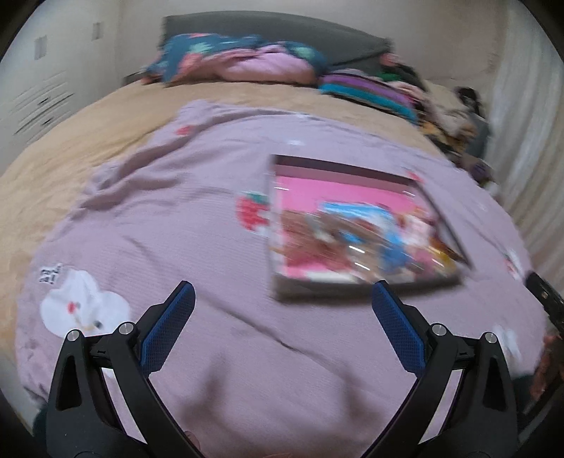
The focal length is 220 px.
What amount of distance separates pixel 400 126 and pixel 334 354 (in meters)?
1.064

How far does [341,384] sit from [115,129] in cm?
78.3

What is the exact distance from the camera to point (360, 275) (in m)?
0.227

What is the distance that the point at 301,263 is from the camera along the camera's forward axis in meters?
0.239

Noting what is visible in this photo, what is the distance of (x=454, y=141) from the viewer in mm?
1298

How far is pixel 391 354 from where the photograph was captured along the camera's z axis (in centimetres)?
17.8

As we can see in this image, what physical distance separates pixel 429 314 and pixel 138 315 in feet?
1.103

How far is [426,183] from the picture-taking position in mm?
454

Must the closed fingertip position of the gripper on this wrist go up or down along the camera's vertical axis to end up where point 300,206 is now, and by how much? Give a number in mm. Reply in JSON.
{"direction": "up", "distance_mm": 62}

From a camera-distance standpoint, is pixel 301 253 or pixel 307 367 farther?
pixel 301 253

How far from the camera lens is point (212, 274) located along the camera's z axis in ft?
0.705

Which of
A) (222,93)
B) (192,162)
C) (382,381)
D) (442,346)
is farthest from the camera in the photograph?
(222,93)

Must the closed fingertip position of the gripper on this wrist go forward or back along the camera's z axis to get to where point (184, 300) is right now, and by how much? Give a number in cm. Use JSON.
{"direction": "back", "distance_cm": 3.6}

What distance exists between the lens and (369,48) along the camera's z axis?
4.480ft

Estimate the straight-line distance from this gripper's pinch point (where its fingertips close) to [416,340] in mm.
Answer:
86

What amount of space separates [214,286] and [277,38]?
205.8 centimetres

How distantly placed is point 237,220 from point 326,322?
165 millimetres

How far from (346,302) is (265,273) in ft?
0.303

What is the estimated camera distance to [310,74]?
104.7 cm

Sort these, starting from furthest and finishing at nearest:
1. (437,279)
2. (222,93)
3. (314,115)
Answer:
(222,93) → (314,115) → (437,279)

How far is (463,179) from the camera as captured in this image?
0.556 m

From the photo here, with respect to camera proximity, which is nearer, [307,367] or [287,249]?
[307,367]

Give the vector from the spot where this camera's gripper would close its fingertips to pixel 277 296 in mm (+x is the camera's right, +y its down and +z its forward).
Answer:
(-4, 38, 79)

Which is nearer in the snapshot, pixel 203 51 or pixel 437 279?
pixel 437 279

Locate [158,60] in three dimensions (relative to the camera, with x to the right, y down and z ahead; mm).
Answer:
(-817, -1092, 948)

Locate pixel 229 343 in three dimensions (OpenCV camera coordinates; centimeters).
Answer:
(-4.7, 10.6, 17.0)

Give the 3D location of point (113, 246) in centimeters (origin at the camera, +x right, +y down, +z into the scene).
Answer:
(-21.2, 2.8, 21.2)
